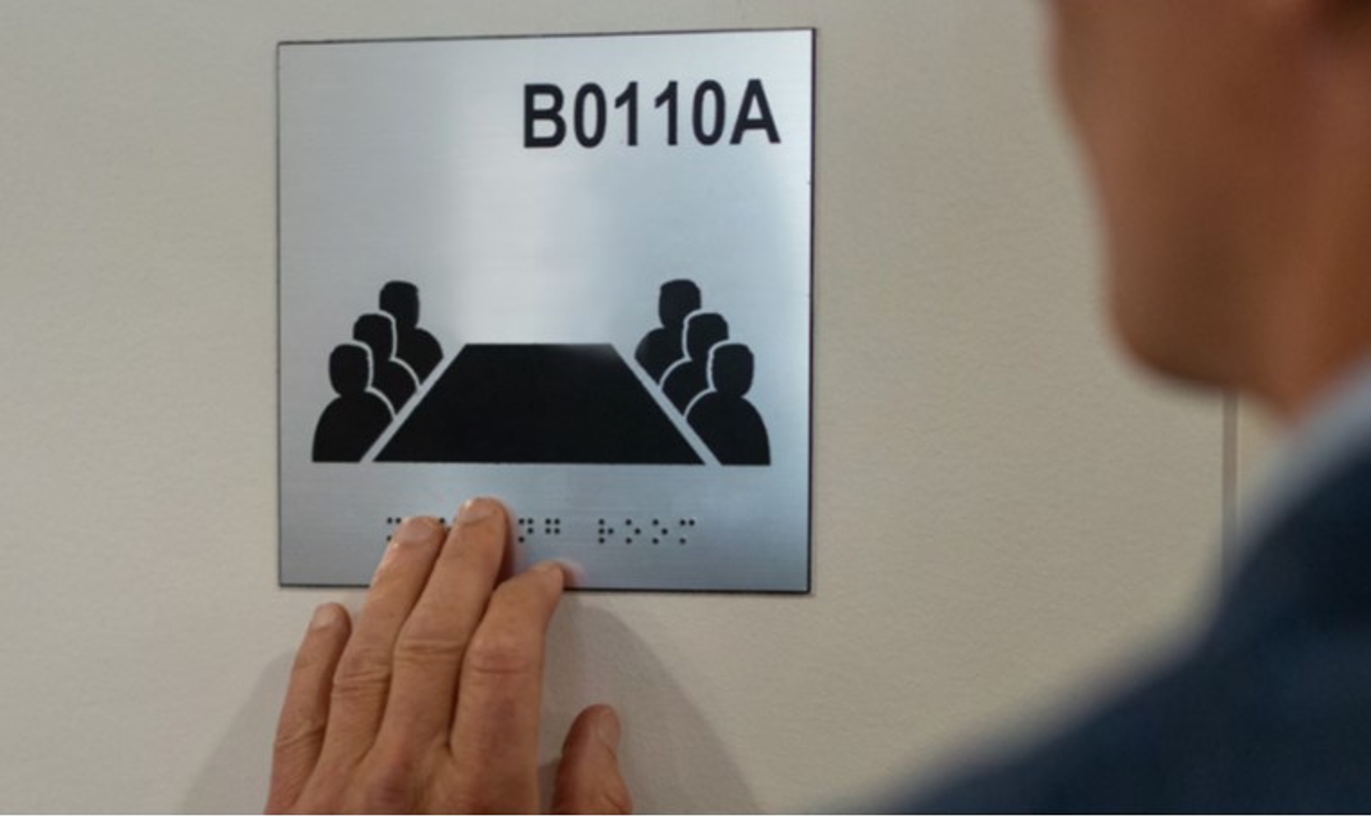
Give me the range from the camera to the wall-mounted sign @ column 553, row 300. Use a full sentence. In this image, the depth of the wall-mounted sign @ column 553, row 300 is roughly 51.4 cm.
